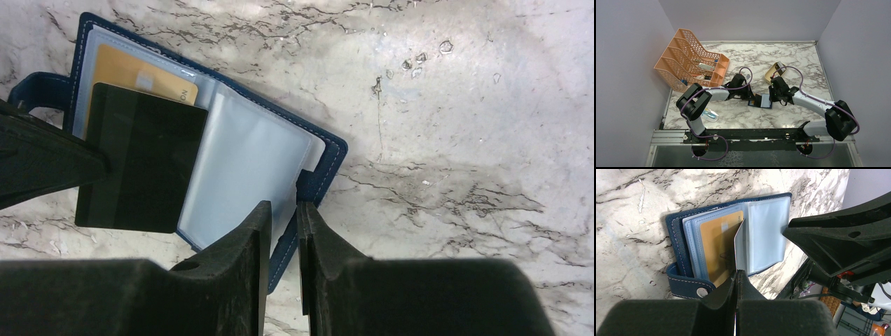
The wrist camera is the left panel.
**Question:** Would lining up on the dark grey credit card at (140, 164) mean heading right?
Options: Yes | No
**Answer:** No

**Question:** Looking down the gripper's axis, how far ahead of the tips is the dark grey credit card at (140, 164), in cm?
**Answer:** 2.6 centimeters

